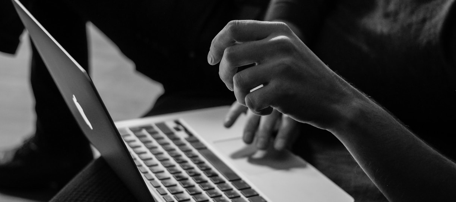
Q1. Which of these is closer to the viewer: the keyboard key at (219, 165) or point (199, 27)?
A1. keyboard key at (219, 165)

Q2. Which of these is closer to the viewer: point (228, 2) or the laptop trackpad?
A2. laptop trackpad

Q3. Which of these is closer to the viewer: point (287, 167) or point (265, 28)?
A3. point (265, 28)

